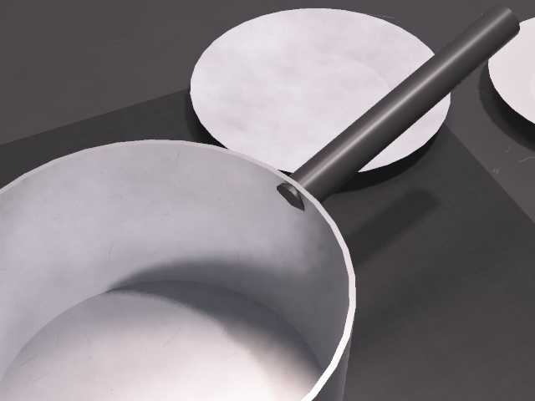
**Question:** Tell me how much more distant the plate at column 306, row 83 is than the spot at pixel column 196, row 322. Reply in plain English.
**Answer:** 15.3 centimetres.

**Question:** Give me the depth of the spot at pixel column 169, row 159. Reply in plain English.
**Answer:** It's 54.3 centimetres away.

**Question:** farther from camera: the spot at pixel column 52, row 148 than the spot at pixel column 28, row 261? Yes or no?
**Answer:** yes

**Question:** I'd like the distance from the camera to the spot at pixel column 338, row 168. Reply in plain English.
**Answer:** 52.1 centimetres or so.

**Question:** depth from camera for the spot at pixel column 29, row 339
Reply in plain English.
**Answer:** About 58.2 centimetres.

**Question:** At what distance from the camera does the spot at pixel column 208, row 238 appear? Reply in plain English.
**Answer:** I'd say 58.2 centimetres.

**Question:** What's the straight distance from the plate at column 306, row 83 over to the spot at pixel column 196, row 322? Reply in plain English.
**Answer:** I'd say 23.1 centimetres.

